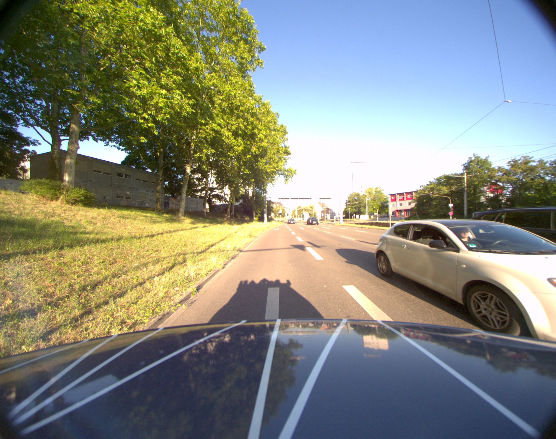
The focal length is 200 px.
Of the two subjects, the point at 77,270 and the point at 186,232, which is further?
the point at 186,232

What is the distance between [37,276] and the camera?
4.23 m

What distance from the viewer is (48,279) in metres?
4.25

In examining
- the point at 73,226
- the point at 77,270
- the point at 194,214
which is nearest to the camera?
the point at 77,270

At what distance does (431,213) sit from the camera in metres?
51.1

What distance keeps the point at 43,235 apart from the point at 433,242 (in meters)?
11.2

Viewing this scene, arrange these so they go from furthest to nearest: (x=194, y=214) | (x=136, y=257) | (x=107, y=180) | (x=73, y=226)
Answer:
(x=194, y=214), (x=107, y=180), (x=73, y=226), (x=136, y=257)

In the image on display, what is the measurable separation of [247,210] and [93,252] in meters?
53.3

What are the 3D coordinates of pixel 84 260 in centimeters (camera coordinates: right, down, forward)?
(-546, 109, 549)

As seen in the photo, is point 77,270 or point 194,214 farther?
point 194,214

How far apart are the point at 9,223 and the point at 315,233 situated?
1898 cm

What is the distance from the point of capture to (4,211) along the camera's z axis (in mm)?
7169

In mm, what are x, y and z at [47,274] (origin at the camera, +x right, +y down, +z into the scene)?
(-5219, 1191, 4410)

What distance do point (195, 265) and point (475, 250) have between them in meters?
7.10

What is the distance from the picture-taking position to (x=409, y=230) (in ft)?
14.3

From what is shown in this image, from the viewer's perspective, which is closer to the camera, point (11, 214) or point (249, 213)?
point (11, 214)

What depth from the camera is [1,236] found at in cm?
532

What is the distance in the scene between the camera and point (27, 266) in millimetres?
4499

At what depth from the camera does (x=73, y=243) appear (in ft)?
20.7

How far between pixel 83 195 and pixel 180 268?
31.3 ft

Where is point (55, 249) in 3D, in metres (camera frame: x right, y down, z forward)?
(-6.25, 0.77, 5.44)

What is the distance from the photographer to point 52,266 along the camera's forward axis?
4.79 m

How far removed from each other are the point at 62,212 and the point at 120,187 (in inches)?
793
